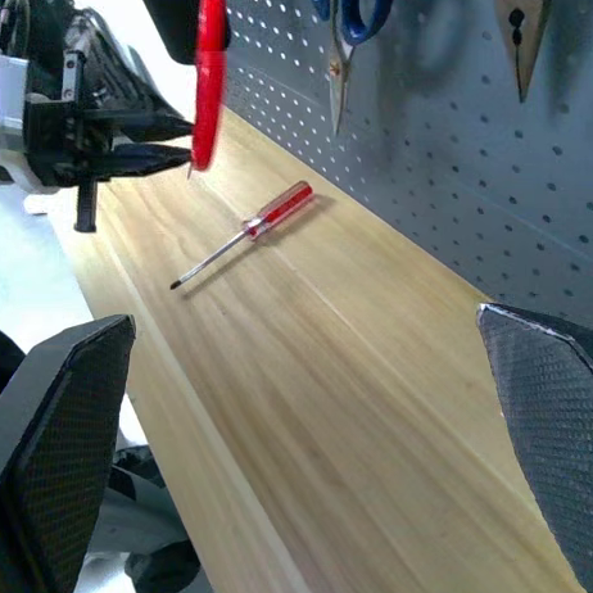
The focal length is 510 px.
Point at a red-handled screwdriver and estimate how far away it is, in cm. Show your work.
Position in the image: (295, 198)
Edge pixels: (171, 289), (309, 187)
Size in the image = √((309 - 171)² + (289 - 187)²) = 172 px
Real size ≈ 18.1 cm
Depth = focal length · real size / size in the image = 510 · 18.1 / 172 = 53.7 cm
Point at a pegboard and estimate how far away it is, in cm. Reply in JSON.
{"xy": [503, 185], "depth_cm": 33.2}
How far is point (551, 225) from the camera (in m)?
0.313
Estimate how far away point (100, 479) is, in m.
0.083
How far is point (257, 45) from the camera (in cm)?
52.9
